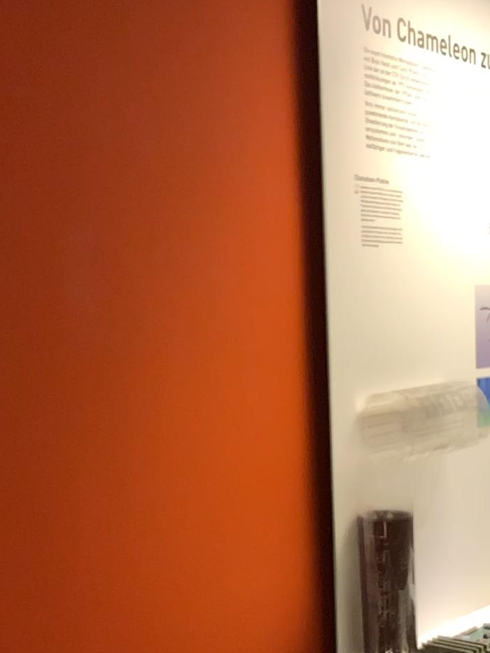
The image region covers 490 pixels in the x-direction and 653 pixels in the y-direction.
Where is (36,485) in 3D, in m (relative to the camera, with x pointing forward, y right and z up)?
(1.24, -0.23, -0.17)

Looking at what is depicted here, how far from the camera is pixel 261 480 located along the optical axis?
154 centimetres

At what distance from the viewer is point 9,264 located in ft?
4.01

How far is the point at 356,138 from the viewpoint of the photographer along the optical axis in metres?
1.70

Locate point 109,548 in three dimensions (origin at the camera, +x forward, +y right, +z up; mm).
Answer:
(1315, -159, -260)

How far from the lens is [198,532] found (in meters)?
1.44

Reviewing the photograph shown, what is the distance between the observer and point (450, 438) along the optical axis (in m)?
1.80

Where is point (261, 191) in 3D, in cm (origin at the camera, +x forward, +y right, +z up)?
(155, 2, 18)

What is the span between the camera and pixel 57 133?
1.28m

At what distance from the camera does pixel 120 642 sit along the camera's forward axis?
132cm

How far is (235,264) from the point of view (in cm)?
151

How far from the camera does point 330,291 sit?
5.32 feet
